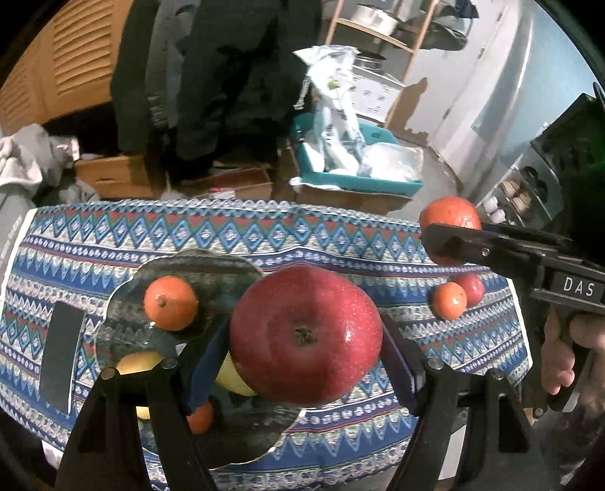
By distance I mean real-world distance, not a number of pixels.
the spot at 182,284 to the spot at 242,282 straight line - 0.082 m.
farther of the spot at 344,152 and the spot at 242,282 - The spot at 344,152.
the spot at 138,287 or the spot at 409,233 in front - The spot at 138,287.
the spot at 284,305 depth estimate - 0.086 m.
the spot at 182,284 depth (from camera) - 0.234 m.
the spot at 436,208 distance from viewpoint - 0.122 m.
